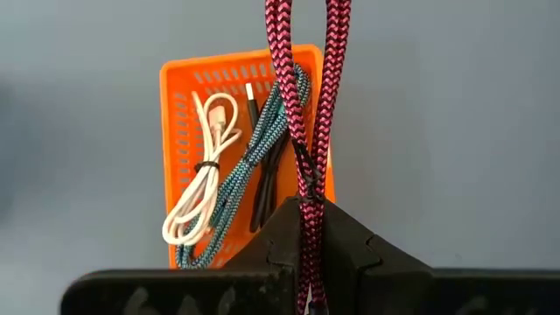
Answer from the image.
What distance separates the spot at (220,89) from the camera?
About 22.4cm from the camera.
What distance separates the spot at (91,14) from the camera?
About 27.7cm from the camera.
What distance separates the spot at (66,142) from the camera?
About 27.1cm from the camera.
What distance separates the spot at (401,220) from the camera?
About 24.6cm from the camera.
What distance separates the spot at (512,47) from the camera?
About 24.9cm from the camera.
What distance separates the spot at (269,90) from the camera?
About 23.2cm from the camera.
